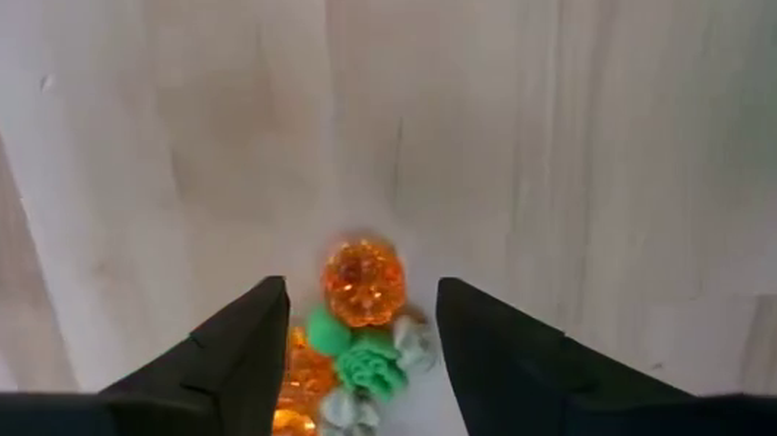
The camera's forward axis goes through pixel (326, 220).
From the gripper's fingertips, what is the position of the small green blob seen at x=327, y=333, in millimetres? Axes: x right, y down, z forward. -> (-9, 14, 28)
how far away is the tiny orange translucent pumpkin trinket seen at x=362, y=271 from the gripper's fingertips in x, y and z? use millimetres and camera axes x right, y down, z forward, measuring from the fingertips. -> (0, -4, 25)
